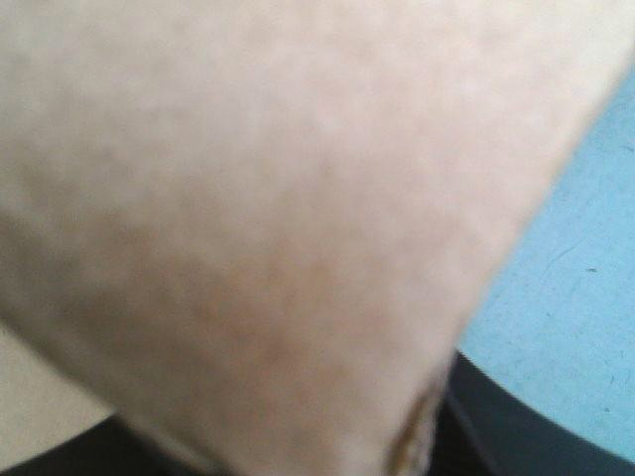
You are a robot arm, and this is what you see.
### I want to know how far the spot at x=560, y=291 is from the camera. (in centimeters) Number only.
21

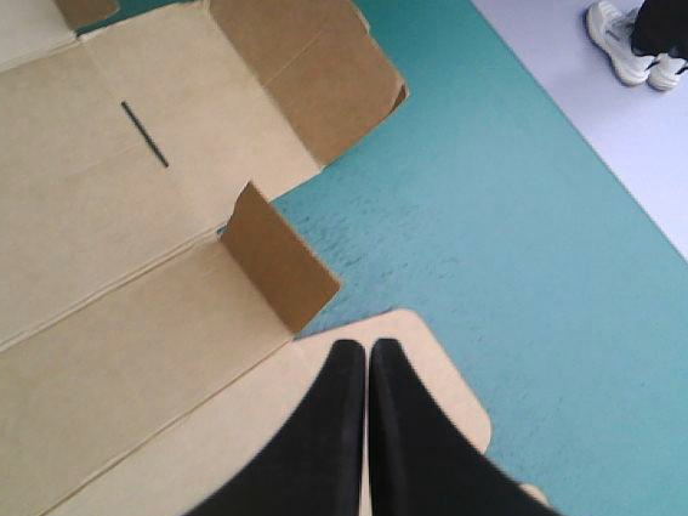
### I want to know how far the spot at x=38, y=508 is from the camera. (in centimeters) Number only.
37

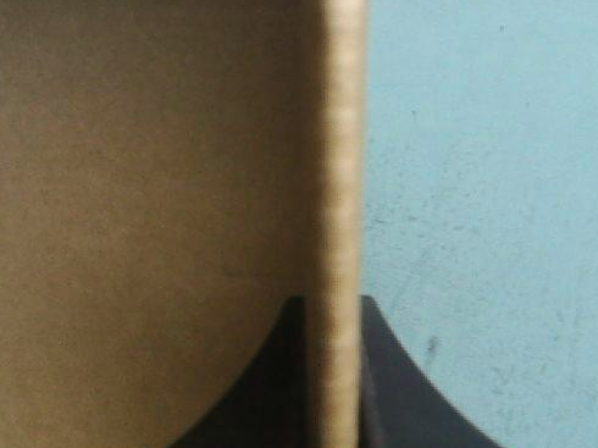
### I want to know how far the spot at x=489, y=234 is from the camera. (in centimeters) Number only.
37

